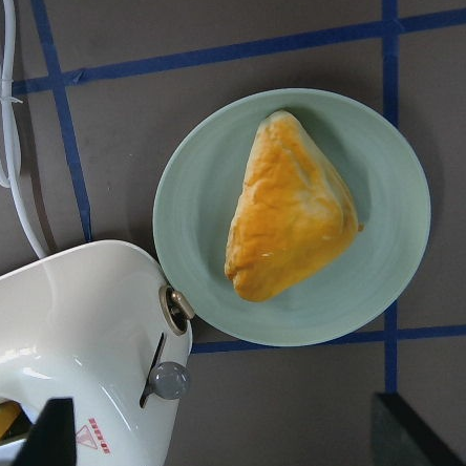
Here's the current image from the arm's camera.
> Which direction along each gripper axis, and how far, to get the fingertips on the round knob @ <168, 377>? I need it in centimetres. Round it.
Left: 2 centimetres, down: 4 centimetres and forward: 12 centimetres.
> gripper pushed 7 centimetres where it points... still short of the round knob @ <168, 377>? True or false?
True.
